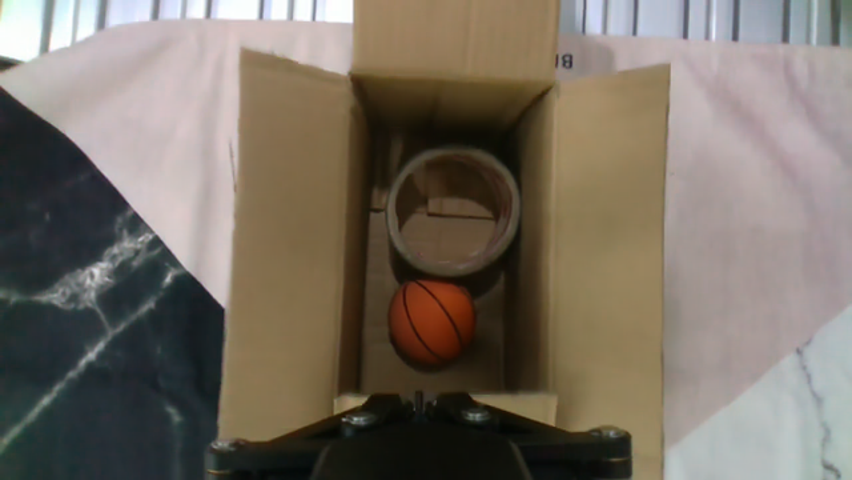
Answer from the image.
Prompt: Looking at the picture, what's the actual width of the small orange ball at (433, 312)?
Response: Approximately 56 millimeters

